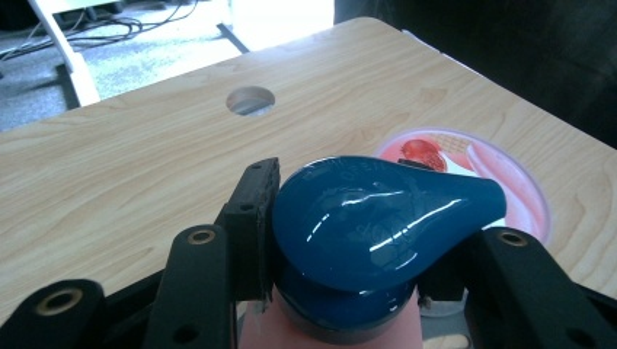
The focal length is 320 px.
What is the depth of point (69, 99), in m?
1.26
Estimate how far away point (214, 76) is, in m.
0.35
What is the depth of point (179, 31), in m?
1.64
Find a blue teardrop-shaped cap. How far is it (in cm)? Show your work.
Position in the image: (371, 214)
Edges: (273, 208), (458, 242)
Size in the image = sqrt((458 - 273)^2 + (242 - 208)^2) = 188 px
Actual size ≈ 4.6 cm
Distance = focal length * actual size / size in the image = 320 * 4.6 / 188 = 7.8 cm
